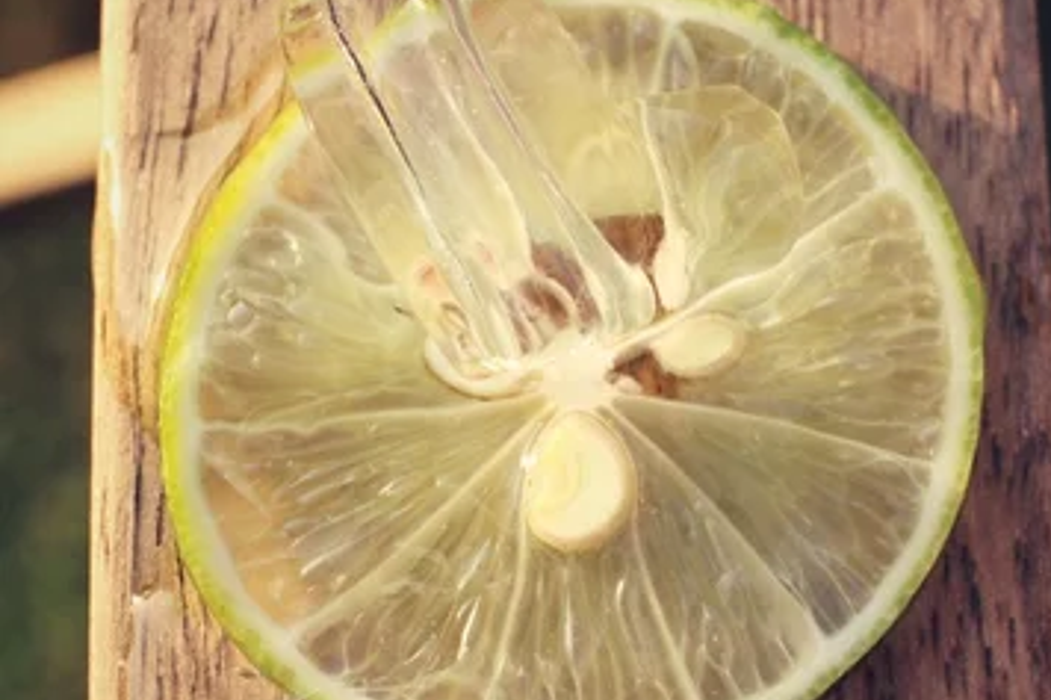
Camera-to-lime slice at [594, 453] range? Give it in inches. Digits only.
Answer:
5.6
